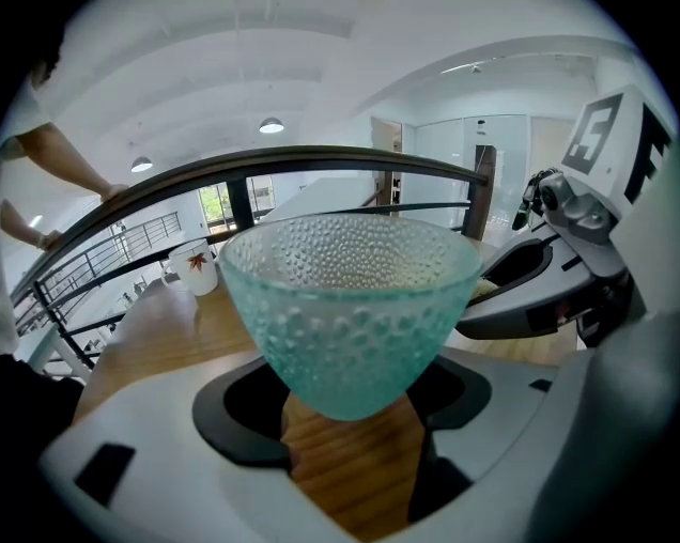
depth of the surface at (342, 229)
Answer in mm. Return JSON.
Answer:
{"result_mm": 121}
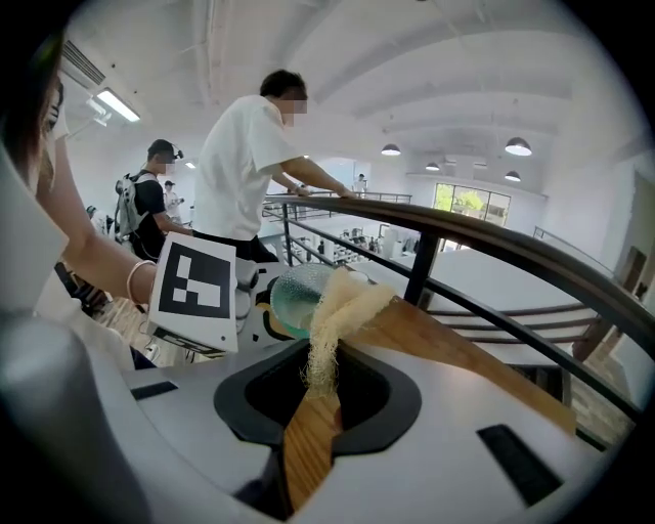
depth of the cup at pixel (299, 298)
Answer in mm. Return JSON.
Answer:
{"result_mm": 170}
